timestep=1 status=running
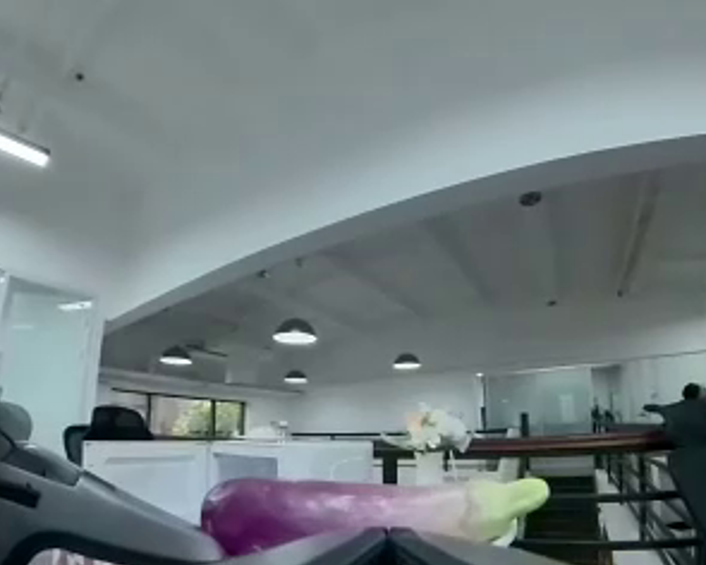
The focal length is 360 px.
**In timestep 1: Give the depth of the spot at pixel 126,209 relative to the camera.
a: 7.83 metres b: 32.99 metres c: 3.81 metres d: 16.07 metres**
c

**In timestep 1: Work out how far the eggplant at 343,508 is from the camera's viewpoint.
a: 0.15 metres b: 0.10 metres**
a

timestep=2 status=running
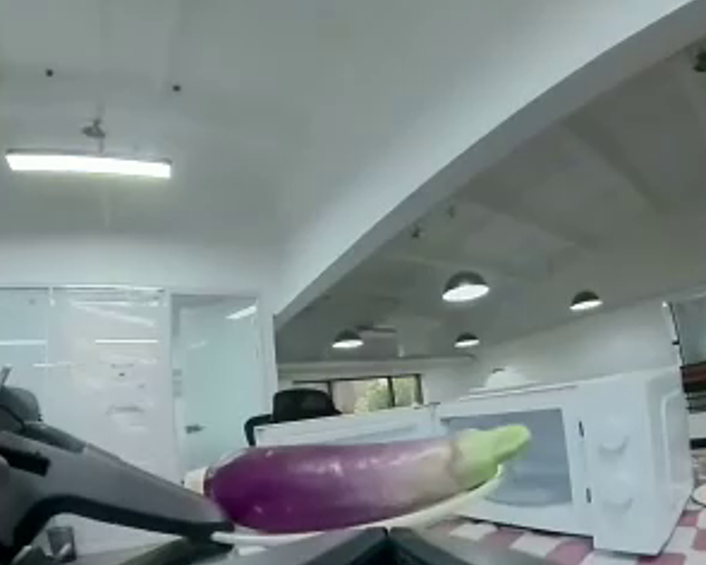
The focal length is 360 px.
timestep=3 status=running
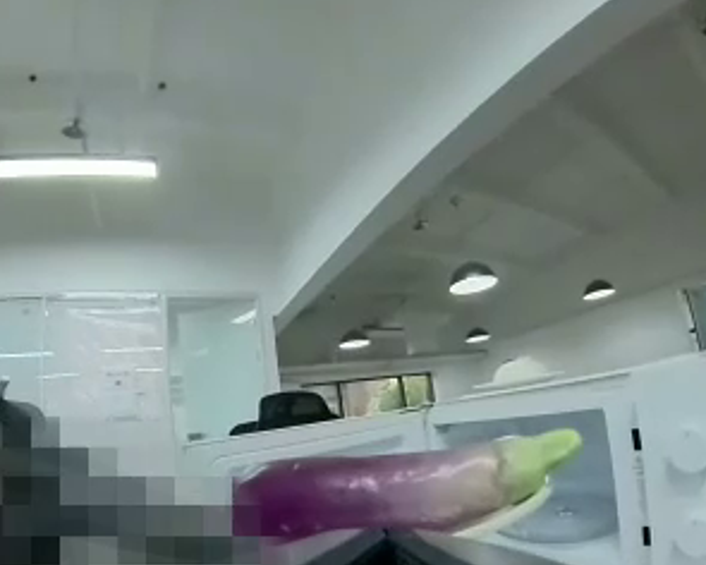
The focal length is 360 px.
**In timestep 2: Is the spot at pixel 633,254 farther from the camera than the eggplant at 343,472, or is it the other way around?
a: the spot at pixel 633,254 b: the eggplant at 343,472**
a

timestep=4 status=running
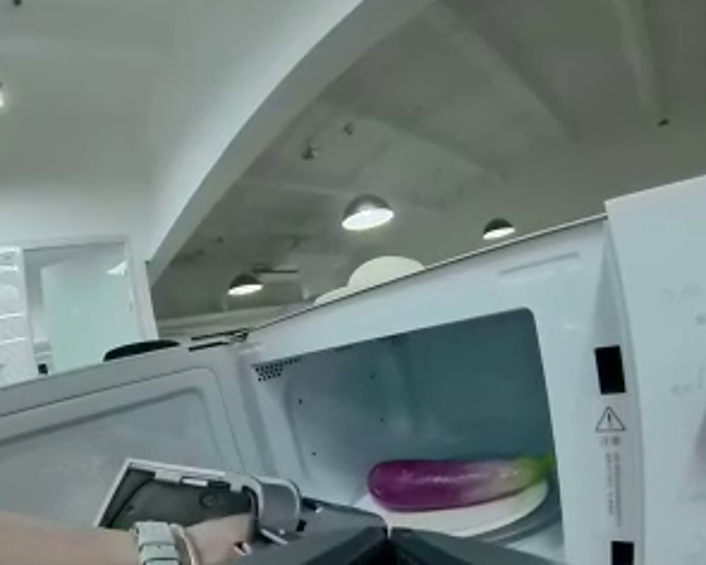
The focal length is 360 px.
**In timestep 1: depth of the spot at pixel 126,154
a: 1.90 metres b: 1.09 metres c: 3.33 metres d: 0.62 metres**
c

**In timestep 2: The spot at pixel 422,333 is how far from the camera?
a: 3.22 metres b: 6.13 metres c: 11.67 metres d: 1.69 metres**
b

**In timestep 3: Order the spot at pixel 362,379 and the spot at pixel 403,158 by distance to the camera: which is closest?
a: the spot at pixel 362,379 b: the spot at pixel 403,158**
b

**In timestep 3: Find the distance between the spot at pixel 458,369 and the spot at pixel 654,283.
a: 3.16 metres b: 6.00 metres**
a

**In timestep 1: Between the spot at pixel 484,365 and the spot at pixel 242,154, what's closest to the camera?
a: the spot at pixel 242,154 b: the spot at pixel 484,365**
a

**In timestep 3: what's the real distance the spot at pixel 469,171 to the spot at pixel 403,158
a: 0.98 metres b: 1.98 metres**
b

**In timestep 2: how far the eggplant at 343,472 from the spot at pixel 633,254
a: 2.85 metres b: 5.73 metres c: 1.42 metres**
b

